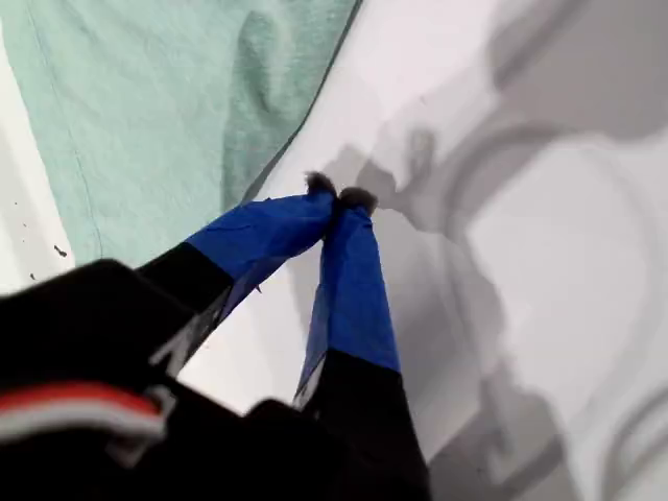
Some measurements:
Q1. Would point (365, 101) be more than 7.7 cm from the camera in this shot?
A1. Yes.

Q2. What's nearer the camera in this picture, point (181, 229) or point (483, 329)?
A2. It looks like point (483, 329) is nearer.

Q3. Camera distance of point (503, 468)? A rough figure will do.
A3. 19 cm, roughly.

